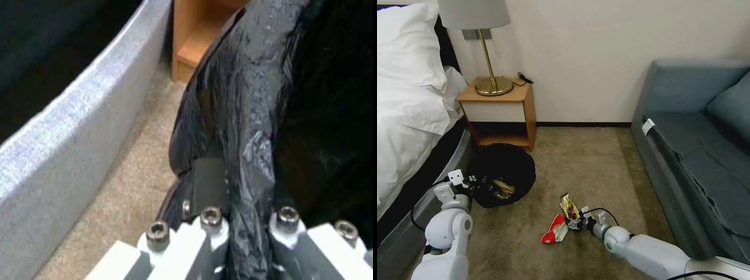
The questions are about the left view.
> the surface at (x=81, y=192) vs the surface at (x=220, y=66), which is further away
The surface at (x=81, y=192)
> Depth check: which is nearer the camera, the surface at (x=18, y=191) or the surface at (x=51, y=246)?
The surface at (x=18, y=191)
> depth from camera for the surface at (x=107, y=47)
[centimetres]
Around 47.6 cm
